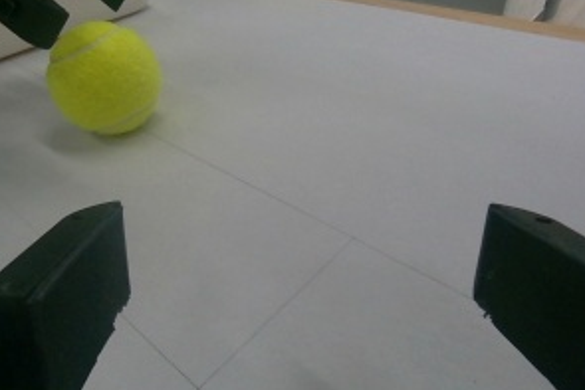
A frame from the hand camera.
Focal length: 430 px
how wide would u say the ball is
Answer in millimeters. No need to be exact. Digits only. Answer: 63
How far away does the ball sit from the point where this was shot, in millimeters? No need to be exact. Digits only. Answer: 237
